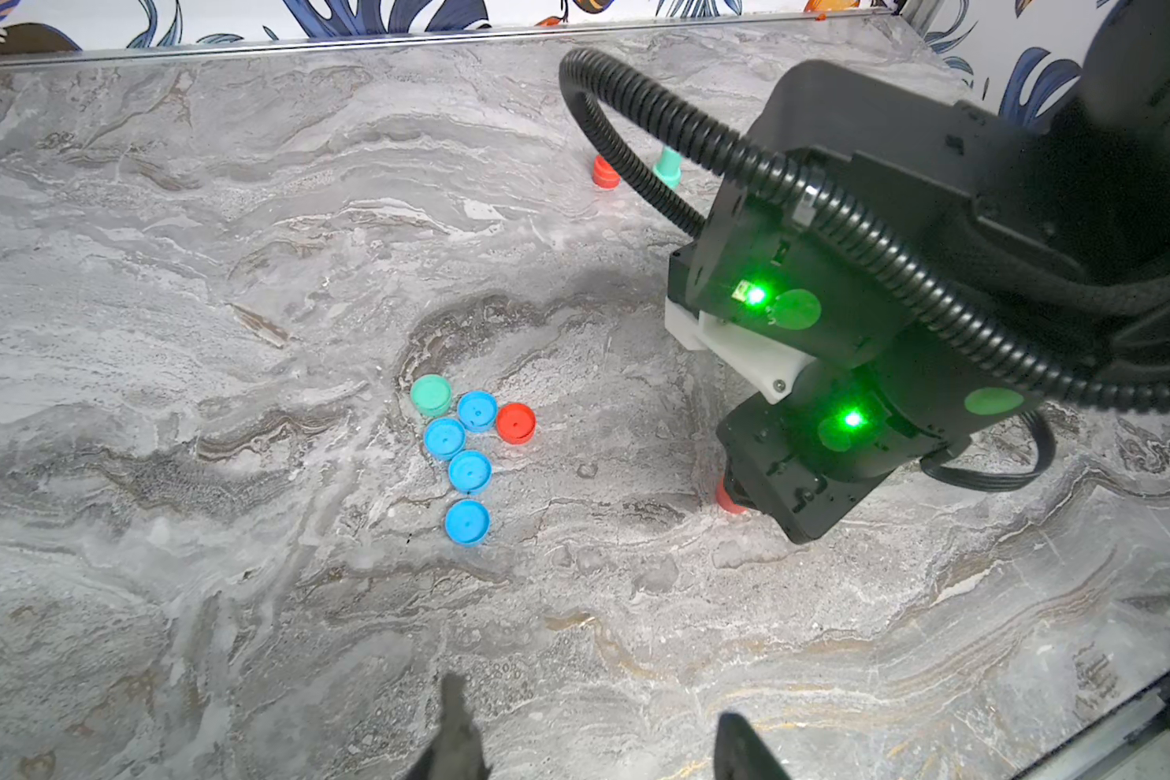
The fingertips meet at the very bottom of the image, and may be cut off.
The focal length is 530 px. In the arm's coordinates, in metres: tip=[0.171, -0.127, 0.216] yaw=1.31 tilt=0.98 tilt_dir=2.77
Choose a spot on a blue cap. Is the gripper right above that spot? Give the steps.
Blue cap: at (476, 405)
Going straight down, the gripper lands at: (532, 751)
Gap right in the picture ≈ -0.050 m
Gap up in the picture ≈ 0.190 m
Picture right, in the arm's axes = (cos(yaw), sin(yaw)) = (cos(1.31), sin(1.31)) = (0.258, 0.966)
Picture up, in the arm's axes = (-sin(yaw), cos(yaw)) = (-0.966, 0.258)
Move = gap right × picture right + gap up × picture up = -0.050 × (0.258, 0.966) + 0.190 × (-0.966, 0.258) = (-0.196, 0.001) m
New position = tip + move = (0.171, -0.127) + (-0.196, 0.001) = (-0.025, -0.126) m
Length of the move = √((-0.196)² + 0.001²) = 0.196 m
Lined up (within 0.02 m)? 0.196 ≥ 0.02, so no
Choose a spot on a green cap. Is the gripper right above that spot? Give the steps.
Green cap: at (429, 391)
Going straight down, the gripper lands at: (532, 751)
Gap right in the picture ≈ -0.080 m
Gap up in the picture ≈ 0.197 m
Picture right, in the arm's axes = (cos(yaw), sin(yaw)) = (cos(1.31), sin(1.31)) = (0.258, 0.966)
Picture up, in the arm's axes = (-sin(yaw), cos(yaw)) = (-0.966, 0.258)
Move = gap right × picture right + gap up × picture up = -0.080 × (0.258, 0.966) + 0.197 × (-0.966, 0.258) = (-0.211, -0.026) m
New position = tip + move = (0.171, -0.127) + (-0.211, -0.026) = (-0.040, -0.153) m
Length of the move = √((-0.211)² + (-0.026)²) = 0.213 m
Lined up (within 0.02 m)? 0.213 ≥ 0.02, so no
